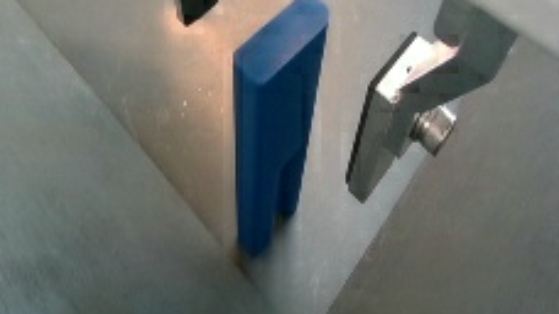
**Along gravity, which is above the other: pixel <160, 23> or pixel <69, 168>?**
Pixel <69, 168>.

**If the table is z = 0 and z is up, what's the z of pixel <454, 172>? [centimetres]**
2.7 cm.

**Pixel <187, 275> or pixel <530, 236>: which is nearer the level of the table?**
Pixel <187, 275>.

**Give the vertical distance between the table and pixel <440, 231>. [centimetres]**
3.5 cm.

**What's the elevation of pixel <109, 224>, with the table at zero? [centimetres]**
4.8 cm.

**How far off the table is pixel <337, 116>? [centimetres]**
0.0 cm.

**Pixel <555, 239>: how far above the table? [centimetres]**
6.9 cm.

